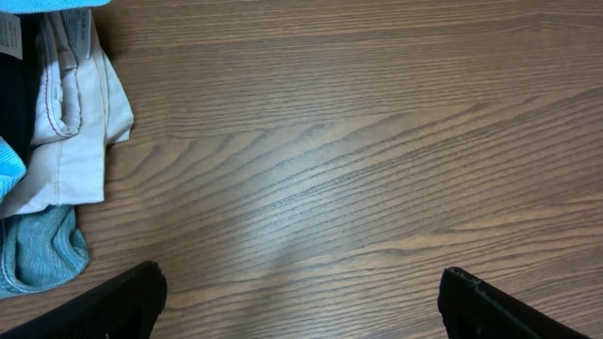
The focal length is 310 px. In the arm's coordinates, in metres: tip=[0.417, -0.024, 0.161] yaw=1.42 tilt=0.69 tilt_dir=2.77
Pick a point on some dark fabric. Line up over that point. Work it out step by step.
Dark fabric: pixel (20, 71)
Going straight down, the gripper lands at: (264, 251)
Gap right in the picture ≈ -0.157 m
Gap up in the picture ≈ 0.108 m
Picture right, in the arm's axes = (cos(yaw), sin(yaw)) = (cos(1.42), sin(1.42)) = (0.150, 0.989)
Picture up, in the arm's axes = (-sin(yaw), cos(yaw)) = (-0.989, 0.150)
Move = gap right × picture right + gap up × picture up = -0.157 × (0.150, 0.989) + 0.108 × (-0.989, 0.150) = (-0.130, -0.139) m
New position = tip + move = (0.417, -0.024) + (-0.130, -0.139) = (0.287, -0.163) m
Distance to move = √((-0.130)² + (-0.139)²) = 0.190 m
Already lined up (within 0.02 m)? 0.190 ≥ 0.02, so no
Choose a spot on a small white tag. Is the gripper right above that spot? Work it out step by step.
Small white tag: pixel (76, 17)
Going straight down, the gripper lands at: (264, 251)
Gap right in the picture ≈ -0.149 m
Gap up in the picture ≈ 0.170 m
Picture right, in the arm's axes = (cos(yaw), sin(yaw)) = (cos(1.42), sin(1.42)) = (0.150, 0.989)
Picture up, in the arm's axes = (-sin(yaw), cos(yaw)) = (-0.989, 0.150)
Move = gap right × picture right + gap up × picture up = -0.149 × (0.150, 0.989) + 0.170 × (-0.989, 0.150) = (-0.190, -0.122) m
New position = tip + move = (0.417, -0.024) + (-0.190, -0.122) = (0.227, -0.146) m
Distance to move = √((-0.190)² + (-0.122)²) = 0.226 m
Lined up (within 0.02 m)? 0.226 ≥ 0.02, so no
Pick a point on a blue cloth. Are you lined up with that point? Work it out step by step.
Blue cloth: pixel (42, 244)
Going straight down, the gripper lands at: (264, 251)
Gap right in the picture ≈ -0.147 m
Gap up in the picture ≈ 0.005 m
Picture right, in the arm's axes = (cos(yaw), sin(yaw)) = (cos(1.42), sin(1.42)) = (0.150, 0.989)
Picture up, in the arm's axes = (-sin(yaw), cos(yaw)) = (-0.989, 0.150)
Move = gap right × picture right + gap up × picture up = -0.147 × (0.150, 0.989) + 0.005 × (-0.989, 0.150) = (-0.027, -0.145) m
New position = tip + move = (0.417, -0.024) + (-0.027, -0.145) = (0.390, -0.169) m
Distance to move = √((-0.027)² + (-0.145)²) = 0.147 m
Lined up (within 0.02 m)? 0.147 ≥ 0.02, so no
